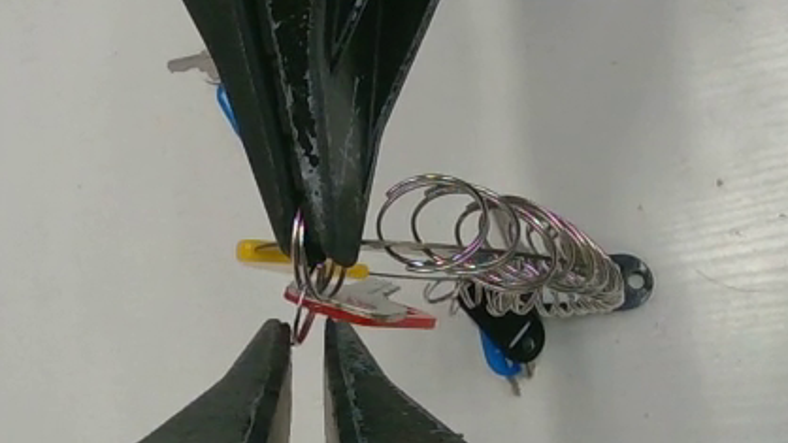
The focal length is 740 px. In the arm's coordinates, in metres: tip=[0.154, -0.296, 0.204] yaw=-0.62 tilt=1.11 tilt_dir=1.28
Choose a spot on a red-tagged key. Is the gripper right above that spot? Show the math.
Red-tagged key: at (361, 304)
Spot straight below the gripper: (567, 342)
Offset right in the image ≈ 0.006 m, ignoring height (the point only appears left of the landing spot because of the viewpoint)
Offset up in the image ≈ 0.007 m
Image right, in the arm's axes = (cos(yaw), sin(yaw)) = (cos(-0.62), sin(-0.62)) = (0.814, -0.581)
Image up, in the arm's axes = (-sin(yaw), cos(yaw)) = (0.581, 0.814)
Move = offset right × image right + offset up × image up = 0.006 × (0.814, -0.581) + 0.007 × (0.581, 0.814) = (0.009, 0.002) m
New position = tip + move = (0.154, -0.296) + (0.009, 0.002) = (0.163, -0.294) m
Distance to move = √(0.009² + 0.002²) = 0.009 m
Lined up (within 0.02 m)? 0.009 < 0.02, so yes
